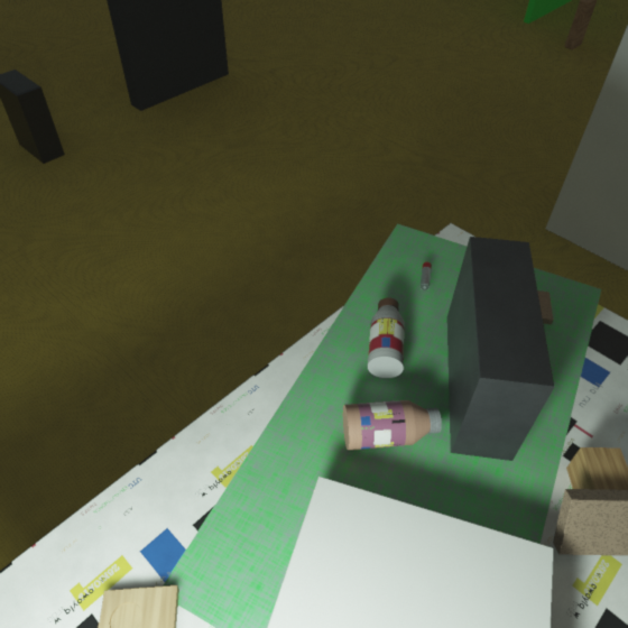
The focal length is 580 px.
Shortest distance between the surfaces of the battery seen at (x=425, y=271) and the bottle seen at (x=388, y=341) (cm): 7.1 centimetres
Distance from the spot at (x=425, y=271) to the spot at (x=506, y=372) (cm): 32.8 centimetres
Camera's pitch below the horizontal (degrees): 48 deg
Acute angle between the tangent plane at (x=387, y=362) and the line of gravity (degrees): 1 deg
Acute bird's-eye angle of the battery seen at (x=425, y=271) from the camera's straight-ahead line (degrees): 10 deg
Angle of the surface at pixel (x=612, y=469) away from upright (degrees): 90 deg
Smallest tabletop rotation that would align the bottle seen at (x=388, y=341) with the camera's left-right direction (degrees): 83 deg
